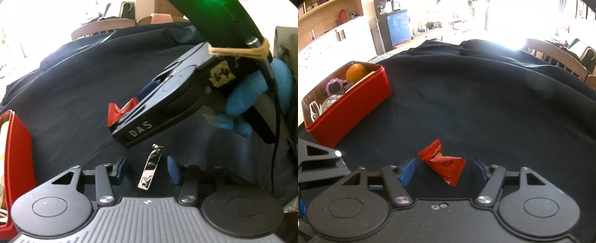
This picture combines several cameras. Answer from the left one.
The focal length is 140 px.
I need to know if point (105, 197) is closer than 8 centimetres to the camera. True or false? true
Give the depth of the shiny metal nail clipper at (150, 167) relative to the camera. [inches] Somewhere near 6.1 inches.
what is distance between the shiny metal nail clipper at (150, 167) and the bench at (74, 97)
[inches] About 7.8 inches apart.
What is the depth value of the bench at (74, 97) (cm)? I'd say 24.4 centimetres.
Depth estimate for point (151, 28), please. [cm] Somewhere near 35.5 centimetres.
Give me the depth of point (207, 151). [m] Depth: 0.174 metres.
